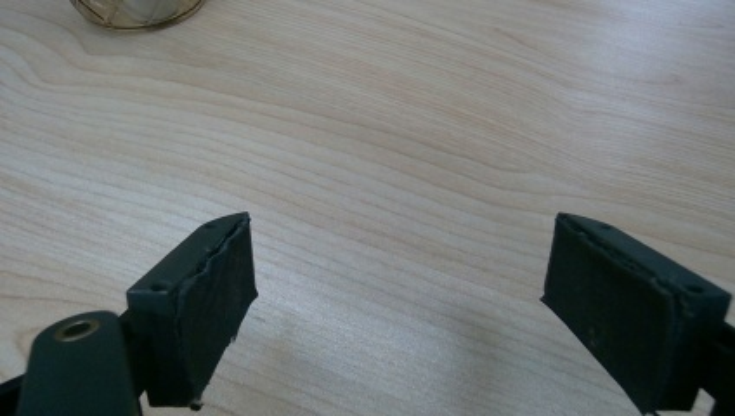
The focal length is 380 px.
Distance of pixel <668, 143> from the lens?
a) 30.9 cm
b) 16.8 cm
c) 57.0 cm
b
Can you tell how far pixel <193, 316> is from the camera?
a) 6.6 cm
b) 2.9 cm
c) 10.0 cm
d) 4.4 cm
a
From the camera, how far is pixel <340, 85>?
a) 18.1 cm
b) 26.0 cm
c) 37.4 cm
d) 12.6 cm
a
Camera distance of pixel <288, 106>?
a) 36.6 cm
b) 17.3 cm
b
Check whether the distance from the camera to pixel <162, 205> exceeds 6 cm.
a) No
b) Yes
b
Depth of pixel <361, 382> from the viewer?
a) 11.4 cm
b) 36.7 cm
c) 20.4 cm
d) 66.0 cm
a
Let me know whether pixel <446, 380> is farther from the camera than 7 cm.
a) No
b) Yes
b
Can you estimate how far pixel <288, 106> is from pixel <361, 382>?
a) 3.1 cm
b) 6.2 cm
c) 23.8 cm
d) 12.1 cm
d
